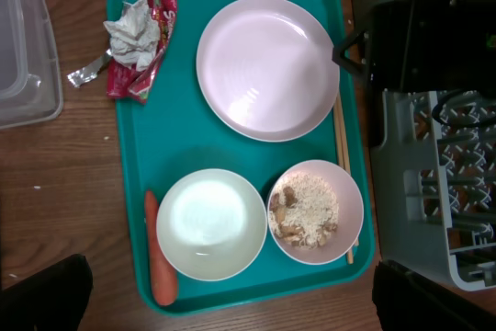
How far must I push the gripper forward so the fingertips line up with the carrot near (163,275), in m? 0.171 m.
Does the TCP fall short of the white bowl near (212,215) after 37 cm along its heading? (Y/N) N.
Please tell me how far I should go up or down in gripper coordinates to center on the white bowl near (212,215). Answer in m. 0.140 m down.
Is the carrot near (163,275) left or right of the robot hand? Left.
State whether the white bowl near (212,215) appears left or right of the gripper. Left.
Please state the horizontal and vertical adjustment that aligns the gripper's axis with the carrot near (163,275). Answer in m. 0.076 m left, 0.180 m down.
